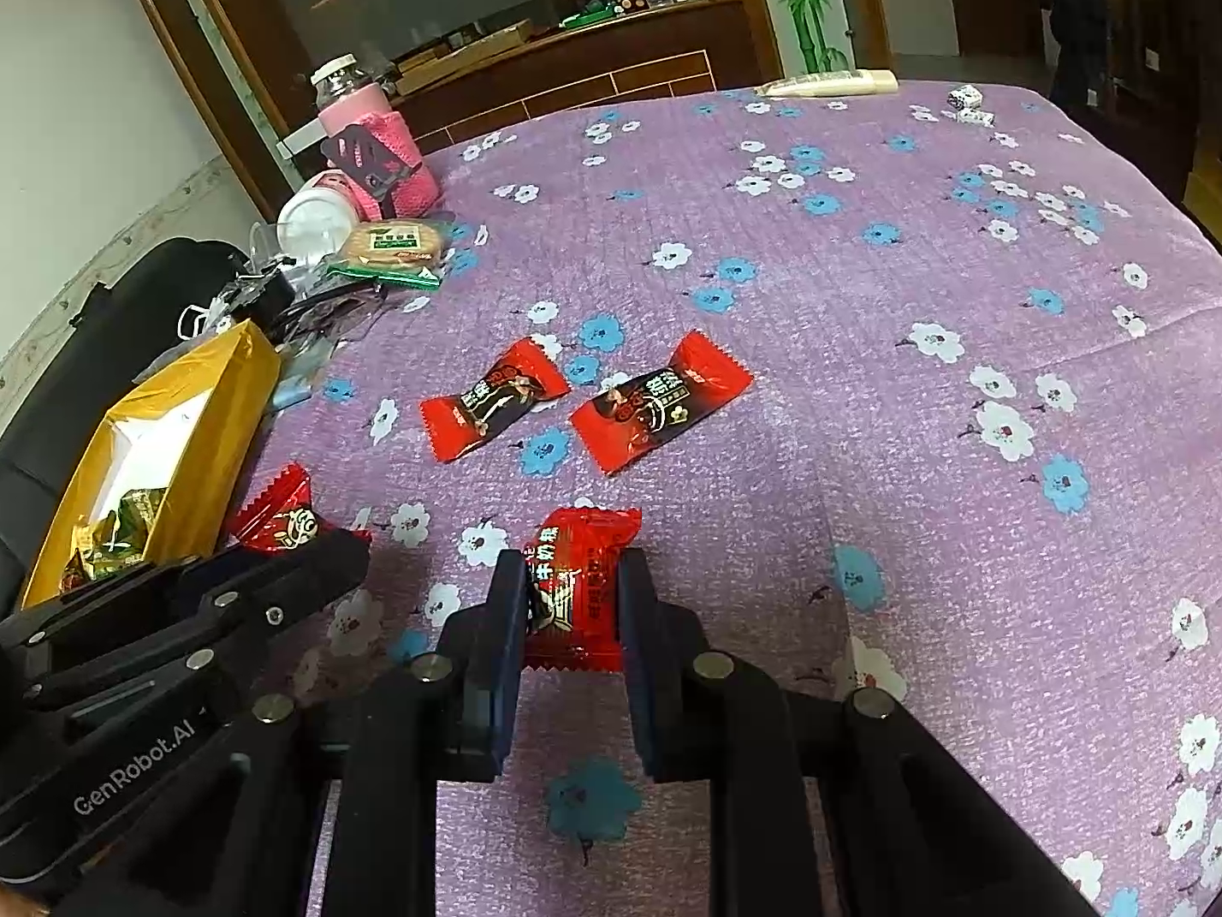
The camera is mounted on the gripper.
Measured in 3D, the distance from the dark red pouch seen at (647, 411) to the purple flowered cloth seen at (980, 485) is 12 centimeters.
Measured end to end, the dark red pouch seen at (647, 411) is approximately 7 centimeters.
